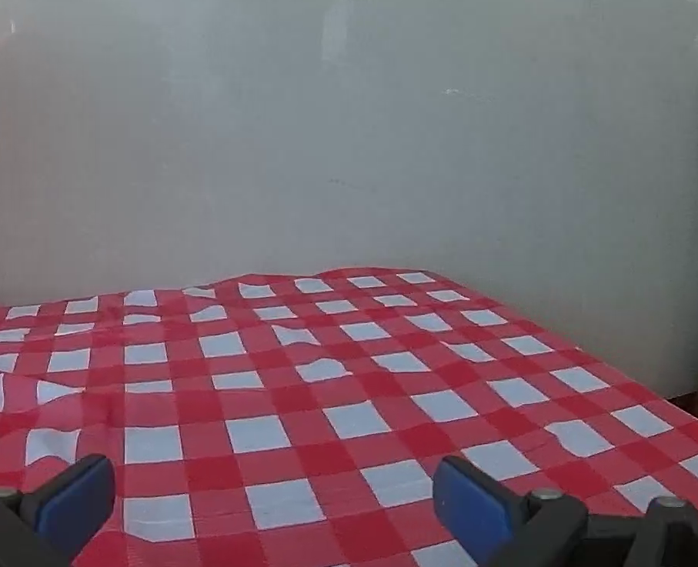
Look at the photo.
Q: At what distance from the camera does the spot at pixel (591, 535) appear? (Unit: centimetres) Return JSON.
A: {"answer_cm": 8.4}
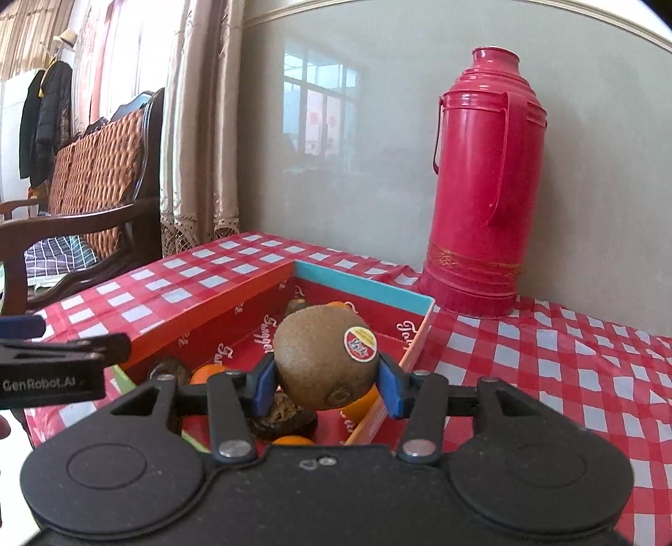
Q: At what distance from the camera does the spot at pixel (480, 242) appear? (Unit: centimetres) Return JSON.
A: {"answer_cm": 34.1}
